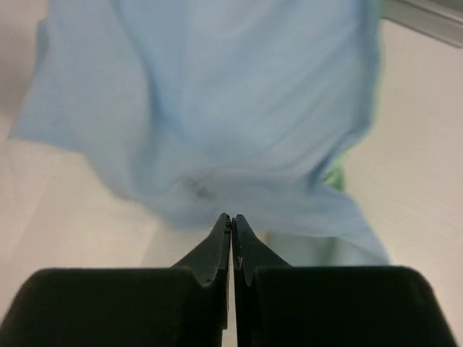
(1) you're the gripper. is the light blue cloth @ column 207, row 108 less than 40 cm from your fingertips?
A. Yes B. No
Solution: A
